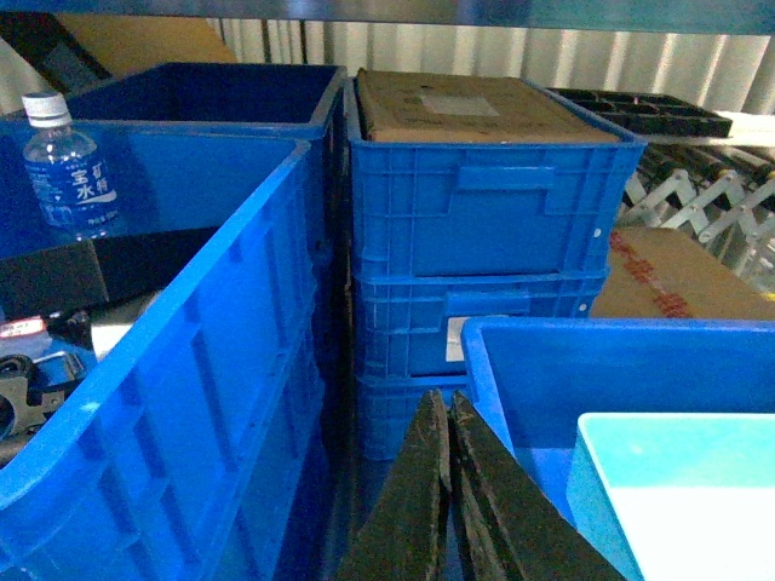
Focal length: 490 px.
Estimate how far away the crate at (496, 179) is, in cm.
55.2
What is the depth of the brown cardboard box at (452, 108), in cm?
67.7
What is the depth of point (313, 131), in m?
0.525
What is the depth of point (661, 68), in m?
1.503
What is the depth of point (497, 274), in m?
0.598
